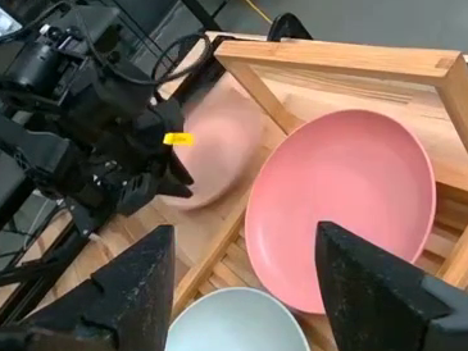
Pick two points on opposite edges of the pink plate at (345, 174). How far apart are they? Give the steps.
Real size ≈ 18.7 cm
Opposite edges: (250, 255), (426, 153)
Size in the image = √((426 − 250)² + (255 − 153)²) = 203 px
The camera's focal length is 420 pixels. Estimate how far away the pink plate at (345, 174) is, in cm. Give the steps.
Distance = focal length × real size ÷ size in the image = 420 × 18.7 ÷ 203 = 38.7 cm
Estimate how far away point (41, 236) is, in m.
0.845
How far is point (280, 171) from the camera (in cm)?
44.4
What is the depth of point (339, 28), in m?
2.057
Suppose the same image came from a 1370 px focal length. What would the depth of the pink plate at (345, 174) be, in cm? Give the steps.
Distance = focal length × real size ÷ size in the image = 1370 × 18.7 ÷ 203 = 126.2 cm
